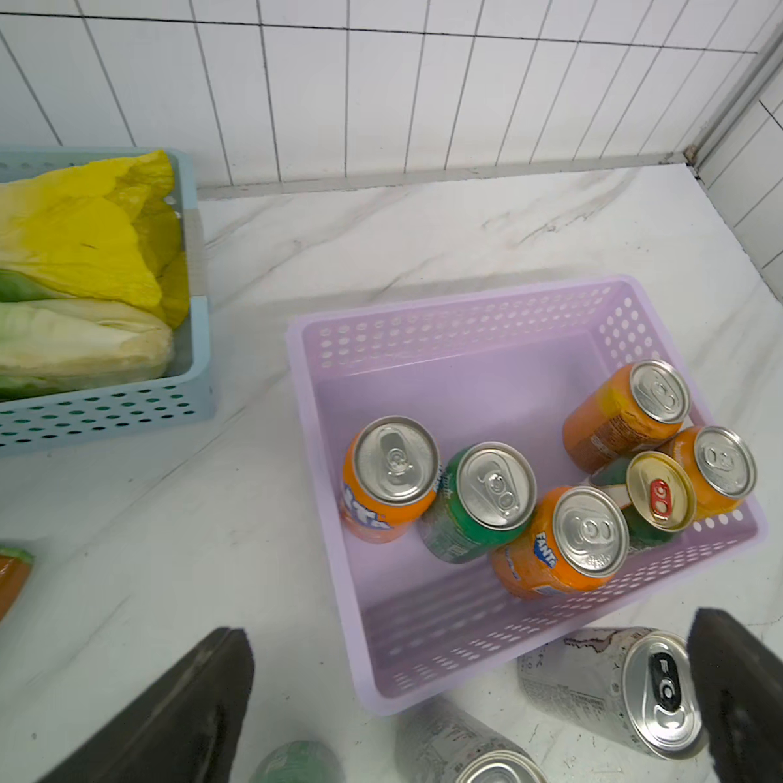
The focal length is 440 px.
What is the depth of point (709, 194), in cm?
69.6
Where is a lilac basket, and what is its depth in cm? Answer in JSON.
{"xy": [490, 363], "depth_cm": 44.3}
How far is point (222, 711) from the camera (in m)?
0.09
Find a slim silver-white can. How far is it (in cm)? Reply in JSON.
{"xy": [607, 678], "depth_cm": 22.8}
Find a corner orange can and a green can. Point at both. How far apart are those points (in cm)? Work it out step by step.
Corner orange can: pixel (390, 458), depth ~ 26.7 cm
Green can: pixel (477, 517), depth ~ 26.6 cm
Gap across the image ~ 6.2 cm
Depth gap = 26.7 - 26.6 = 0.1 cm
Distance = sqrt(gap across the image**2 + depth gap**2) = sqrt(6.2**2 + 0.1**2) = 6.2 cm
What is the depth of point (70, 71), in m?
0.33
